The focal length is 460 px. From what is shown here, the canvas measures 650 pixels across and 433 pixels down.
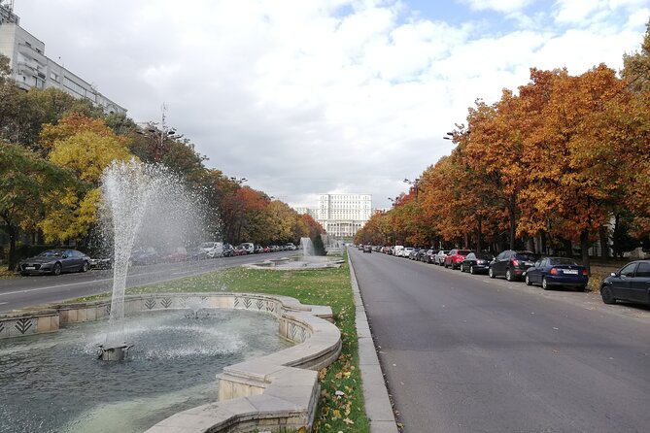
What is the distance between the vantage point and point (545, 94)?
2803 centimetres

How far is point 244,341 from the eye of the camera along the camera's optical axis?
8.50 metres

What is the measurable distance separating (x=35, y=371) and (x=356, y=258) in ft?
157

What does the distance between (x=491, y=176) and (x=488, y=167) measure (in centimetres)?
322

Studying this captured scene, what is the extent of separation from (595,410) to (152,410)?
15.6ft

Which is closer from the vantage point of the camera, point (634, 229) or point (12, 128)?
point (634, 229)

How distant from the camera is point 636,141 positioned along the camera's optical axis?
16.4 m

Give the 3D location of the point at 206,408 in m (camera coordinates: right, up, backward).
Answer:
(-0.98, -1.59, -3.82)

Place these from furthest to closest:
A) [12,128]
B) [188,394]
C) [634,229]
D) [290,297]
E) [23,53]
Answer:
1. [23,53]
2. [12,128]
3. [634,229]
4. [290,297]
5. [188,394]

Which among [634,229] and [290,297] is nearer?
[290,297]

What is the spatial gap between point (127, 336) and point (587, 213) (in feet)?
69.3

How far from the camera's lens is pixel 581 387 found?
578cm

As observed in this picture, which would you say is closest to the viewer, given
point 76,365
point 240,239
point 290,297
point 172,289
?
point 76,365

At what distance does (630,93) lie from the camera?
70.3ft

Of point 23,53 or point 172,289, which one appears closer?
point 172,289

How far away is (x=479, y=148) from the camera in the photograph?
2569 cm

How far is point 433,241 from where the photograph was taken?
66.2 m

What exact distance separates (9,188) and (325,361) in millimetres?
22149

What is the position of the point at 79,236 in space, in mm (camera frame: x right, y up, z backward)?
(-17494, -1417, -32938)

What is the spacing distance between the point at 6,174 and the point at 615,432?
2493 cm

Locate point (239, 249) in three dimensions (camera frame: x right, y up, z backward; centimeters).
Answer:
(-1197, -469, -6481)

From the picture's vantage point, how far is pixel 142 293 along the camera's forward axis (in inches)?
535

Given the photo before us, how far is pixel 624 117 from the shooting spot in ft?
52.2
